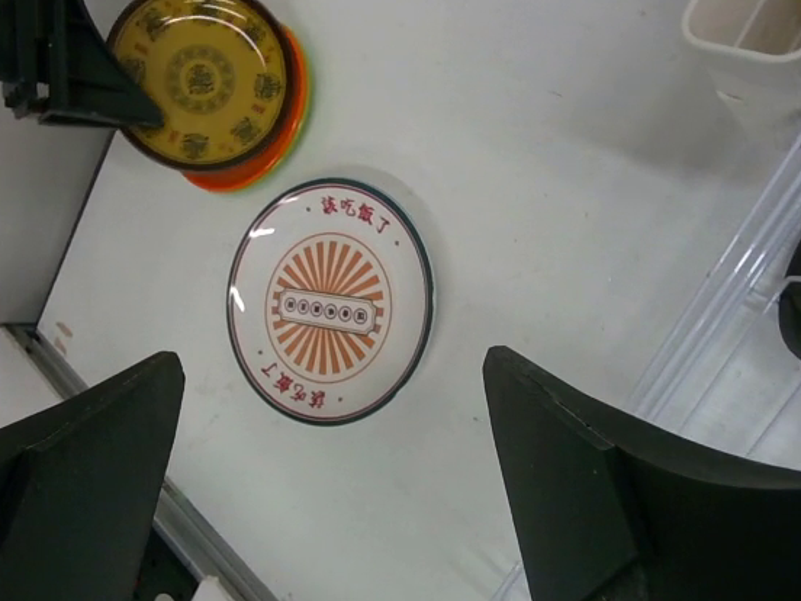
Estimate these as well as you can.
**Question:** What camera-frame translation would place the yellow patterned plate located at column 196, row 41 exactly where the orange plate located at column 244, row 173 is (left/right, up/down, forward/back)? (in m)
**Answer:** Right by 0.04 m; down by 0.11 m; forward by 0.00 m

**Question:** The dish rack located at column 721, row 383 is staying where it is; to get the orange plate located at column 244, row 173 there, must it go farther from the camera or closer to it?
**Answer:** Closer

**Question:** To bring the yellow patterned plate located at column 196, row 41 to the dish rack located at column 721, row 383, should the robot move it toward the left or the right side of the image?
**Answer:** Right

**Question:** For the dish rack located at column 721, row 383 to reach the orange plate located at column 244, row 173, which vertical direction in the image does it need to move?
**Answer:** Up

